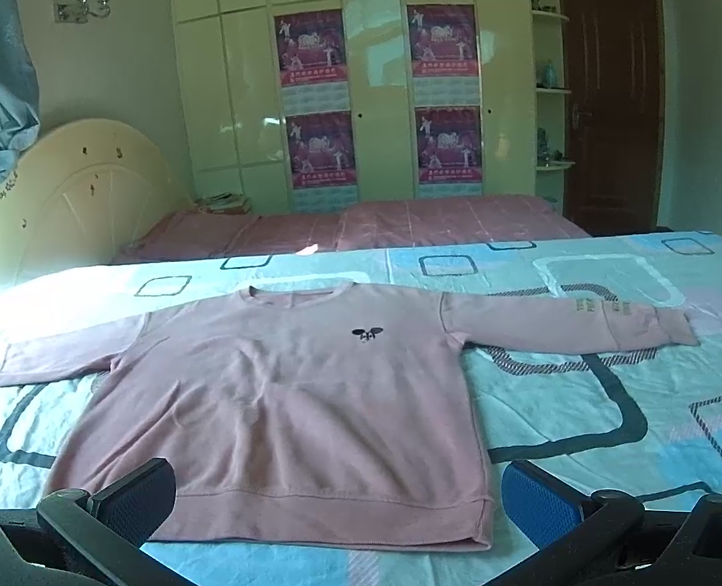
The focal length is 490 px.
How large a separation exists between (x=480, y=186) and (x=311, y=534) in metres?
2.776

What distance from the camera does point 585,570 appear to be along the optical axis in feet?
0.206

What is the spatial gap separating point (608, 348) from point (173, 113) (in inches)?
104.59

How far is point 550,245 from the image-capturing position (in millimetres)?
1004

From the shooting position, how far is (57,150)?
4.821 ft

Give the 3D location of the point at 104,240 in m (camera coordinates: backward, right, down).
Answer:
(-1.801, -1.020, -0.230)

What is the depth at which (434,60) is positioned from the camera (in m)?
2.618

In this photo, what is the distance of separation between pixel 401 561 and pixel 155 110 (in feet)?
8.575

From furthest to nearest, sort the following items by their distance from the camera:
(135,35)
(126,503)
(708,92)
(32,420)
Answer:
(708,92), (135,35), (32,420), (126,503)

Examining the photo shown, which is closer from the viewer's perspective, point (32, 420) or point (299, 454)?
point (299, 454)

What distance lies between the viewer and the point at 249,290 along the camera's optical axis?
2.863 ft

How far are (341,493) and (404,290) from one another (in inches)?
18.15

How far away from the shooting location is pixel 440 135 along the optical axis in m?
2.793

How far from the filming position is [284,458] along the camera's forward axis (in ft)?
1.541

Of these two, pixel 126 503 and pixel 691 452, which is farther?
pixel 691 452

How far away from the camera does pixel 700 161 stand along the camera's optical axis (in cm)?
279.2

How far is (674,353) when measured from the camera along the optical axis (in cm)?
59.4

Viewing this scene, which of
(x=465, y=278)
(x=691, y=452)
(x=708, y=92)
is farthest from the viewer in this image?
(x=708, y=92)

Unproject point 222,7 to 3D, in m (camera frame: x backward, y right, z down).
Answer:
(-2.475, -0.775, -1.686)

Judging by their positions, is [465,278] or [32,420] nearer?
[32,420]

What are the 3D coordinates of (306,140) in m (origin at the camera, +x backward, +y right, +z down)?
(-2.822, -0.310, -0.902)

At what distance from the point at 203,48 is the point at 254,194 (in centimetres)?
96.6

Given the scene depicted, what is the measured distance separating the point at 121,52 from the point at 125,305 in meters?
1.776
